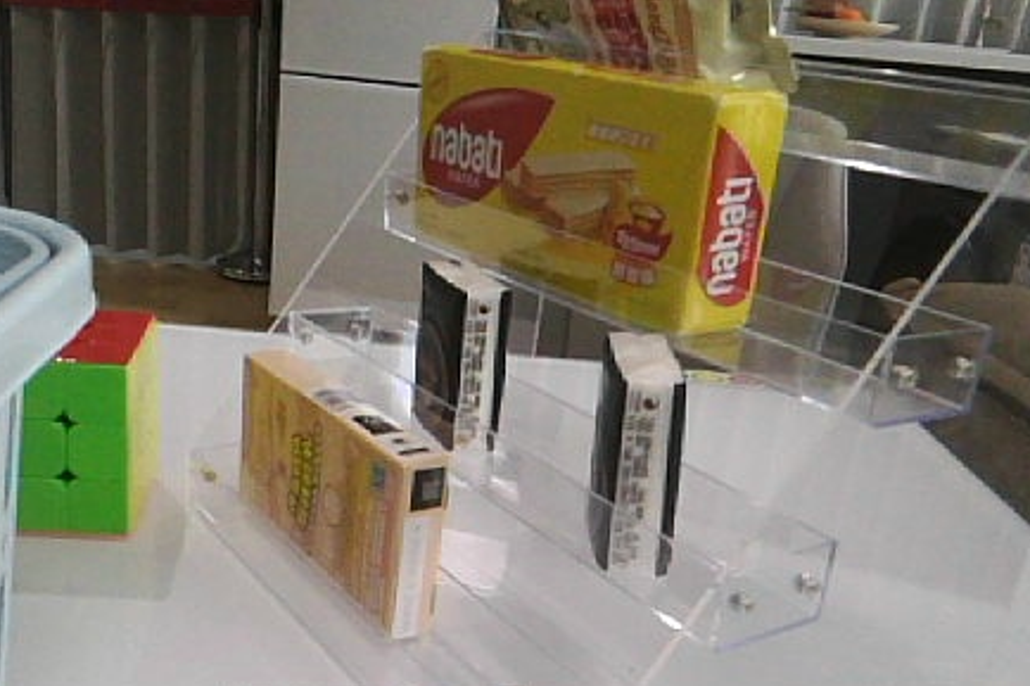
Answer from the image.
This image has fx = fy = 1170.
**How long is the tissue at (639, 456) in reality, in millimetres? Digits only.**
83

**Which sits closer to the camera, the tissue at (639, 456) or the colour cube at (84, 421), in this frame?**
tissue

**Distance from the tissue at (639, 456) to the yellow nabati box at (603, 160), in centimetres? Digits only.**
14.1

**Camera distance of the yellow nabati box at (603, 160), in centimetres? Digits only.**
47.4

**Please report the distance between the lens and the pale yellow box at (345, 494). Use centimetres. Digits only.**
51.3

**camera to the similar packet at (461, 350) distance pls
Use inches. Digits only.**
19.5

